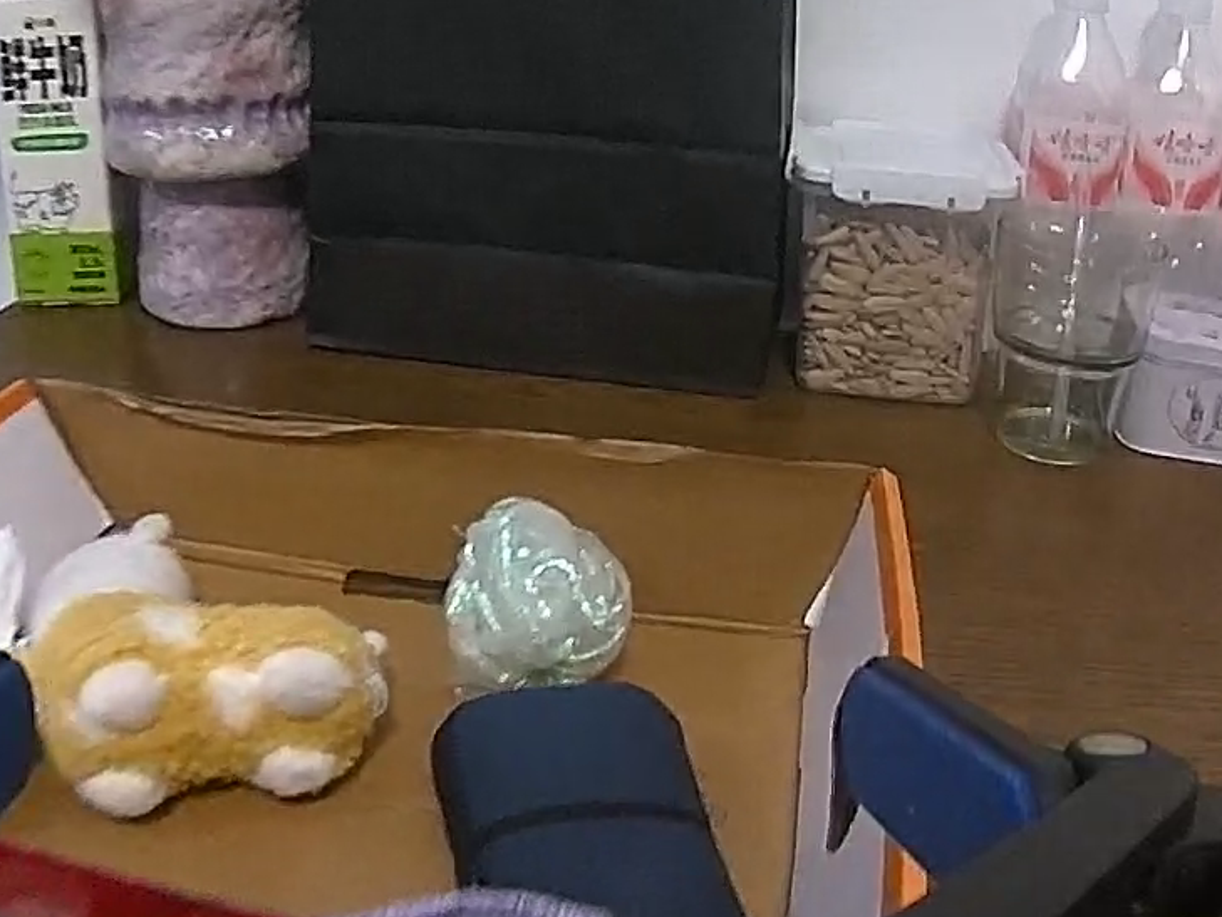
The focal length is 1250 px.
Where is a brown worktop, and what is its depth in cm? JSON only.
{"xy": [1197, 585], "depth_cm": 44.6}
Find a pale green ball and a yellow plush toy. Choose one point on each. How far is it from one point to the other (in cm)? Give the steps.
Pale green ball: at (538, 616), depth ≈ 37.5 cm
Yellow plush toy: at (200, 694), depth ≈ 34.0 cm
Offset across the image ≈ 9.9 cm
Depth offset = 37.5 - 34.0 = 3.5 cm
Total distance = sqrt(offset across the image^2 + depth offset^2) = sqrt(9.9^2 + 3.5^2) = 10.5 cm
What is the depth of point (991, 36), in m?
0.63
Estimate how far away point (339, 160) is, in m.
0.67
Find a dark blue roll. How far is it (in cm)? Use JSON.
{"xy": [577, 795], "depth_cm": 31.4}
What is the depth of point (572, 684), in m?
0.37
